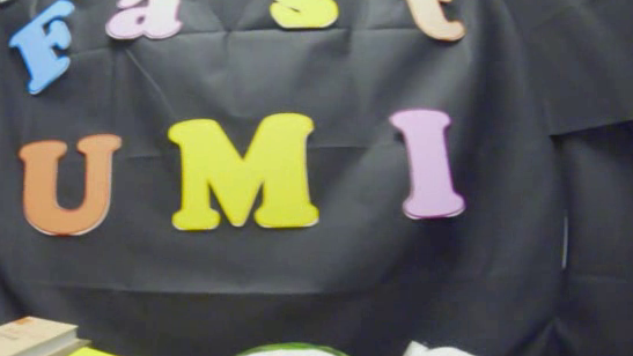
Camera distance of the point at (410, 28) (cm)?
approximately 100.6 centimeters

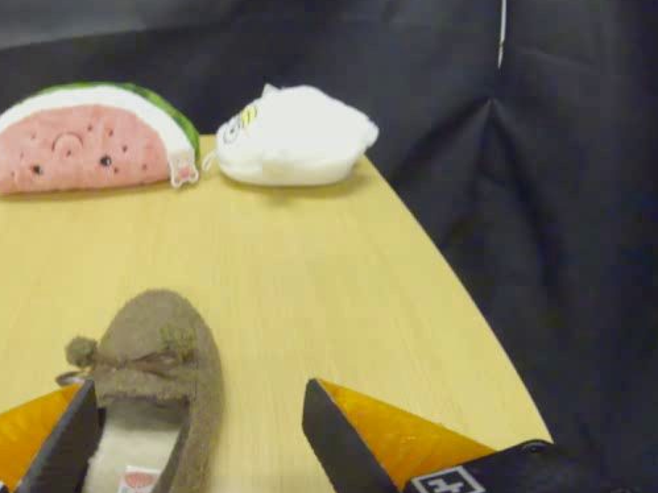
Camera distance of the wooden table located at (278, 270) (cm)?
approximately 39.6 centimeters

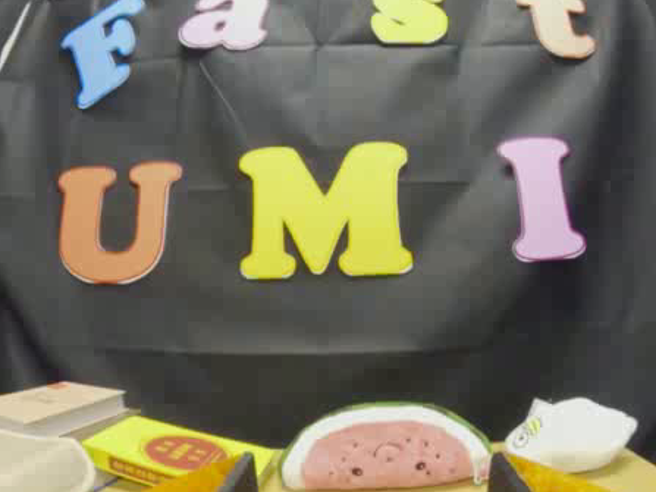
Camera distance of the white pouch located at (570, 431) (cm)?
approximately 54.8 centimeters

